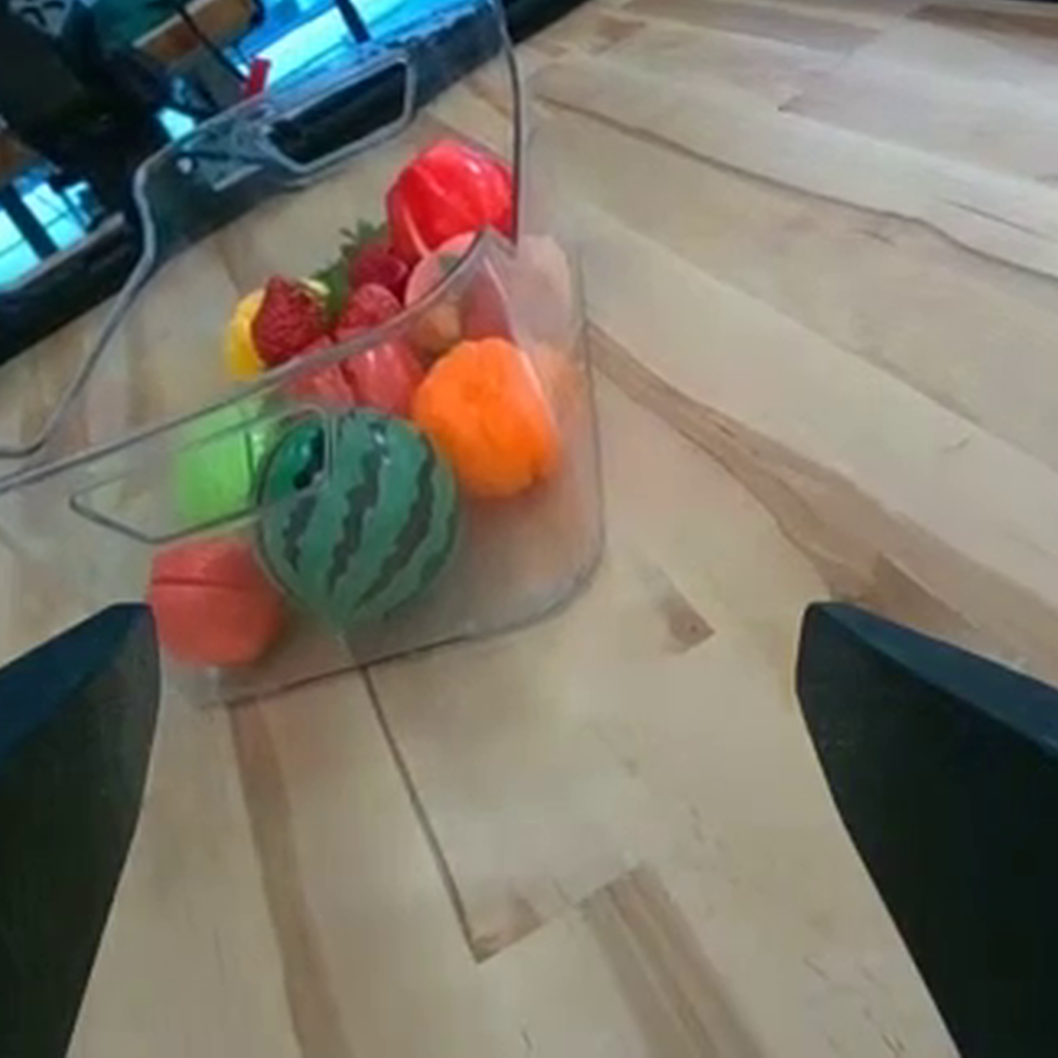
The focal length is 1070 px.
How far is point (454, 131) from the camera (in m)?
0.643
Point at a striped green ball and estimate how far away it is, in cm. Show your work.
Location: (359, 515)
Edges: (298, 422), (407, 603)
Apparent size = √((407 − 298)² + (603 − 422)²) = 211 px
True size ≈ 5.9 cm
Distance = focal length × true size / apparent size = 1070 × 5.9 / 211 = 29.9 cm
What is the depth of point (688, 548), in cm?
29.3
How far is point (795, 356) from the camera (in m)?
0.333
